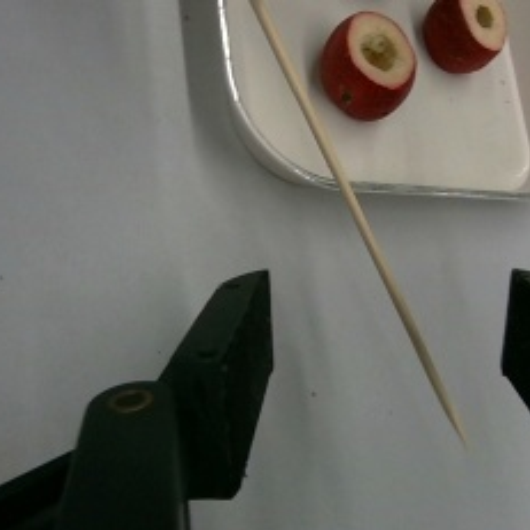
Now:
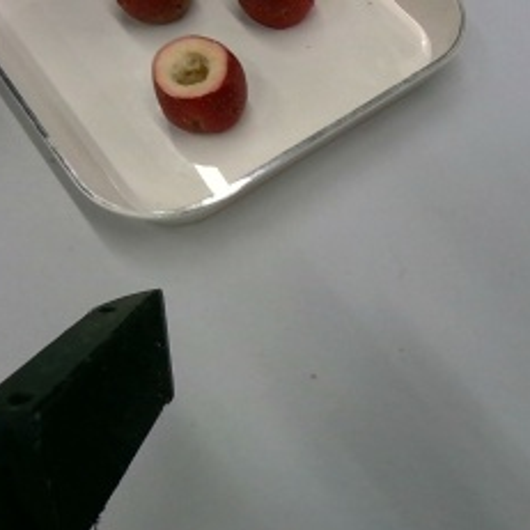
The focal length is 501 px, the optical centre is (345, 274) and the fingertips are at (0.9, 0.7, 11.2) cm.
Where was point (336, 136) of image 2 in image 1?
[428, 197]
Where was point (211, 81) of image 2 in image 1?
[392, 77]
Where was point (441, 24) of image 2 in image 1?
out of view
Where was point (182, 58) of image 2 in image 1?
[376, 35]
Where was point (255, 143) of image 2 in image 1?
[375, 153]
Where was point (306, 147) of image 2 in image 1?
[411, 193]
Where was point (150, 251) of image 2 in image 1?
[235, 179]
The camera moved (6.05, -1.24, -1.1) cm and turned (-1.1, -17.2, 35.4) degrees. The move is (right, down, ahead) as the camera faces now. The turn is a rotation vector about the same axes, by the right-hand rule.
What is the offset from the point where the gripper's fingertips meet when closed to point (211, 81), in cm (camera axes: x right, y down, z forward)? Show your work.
Match in image 1: (392, 77)
Lens distortion: small
Without the rotation = (392, 77) rotated by (1.1, 17.2, -35.4) degrees = (407, 22)
Shift in x = 407 − 211 = 196 px
Pixels from centre = 407 − 345 = 62 px
Depth = (focal length × move right − pixels from centre × move ahead) ÷ shift = (501 × 6.05 − 62 × (-1.1)) ÷ 196 = (3031.05 − (-68.2)) ÷ 196 = 3099.25 ÷ 196 = 15.8 cm
Right of the camera = (x − centre x) × depth ÷ focal length = (211 − 345) × 15.8 ÷ 501 = -4.2 cm
Down from the camera = (y − centre y) × depth ÷ focal length = (81 − 274) × 15.8 ÷ 501 = -6.1 cm
From the fingertips = (right, down, depth) − fingertips = (-4.2, -6.1, 15.8) − (0.9, 0.7, 11.2) = (-5.1, -6.8, 4.6) cm
Would closing now pinch that exact spot? no
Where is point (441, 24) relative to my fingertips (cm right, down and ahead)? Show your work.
Match in image 1: out of view, so can't triangulate
Depth by eye ≈ 19.0 cm
Right of the camera = (x − centre x) × depth ÷ focal length = (441 − 345) × 19.0 ÷ 501 = 3.6 cm
Down from the camera = (y − centre y) × depth ÷ focal length = (24 − 274) × 19.0 ÷ 501 = -9.5 cm
From the fingertips = (right, down, depth) − fingertips = (3.6, -9.5, 19.0) − (0.9, 0.7, 11.2) = (2.7, -10.2, 7.8) cm
Would closing now pinch that exact spot? no
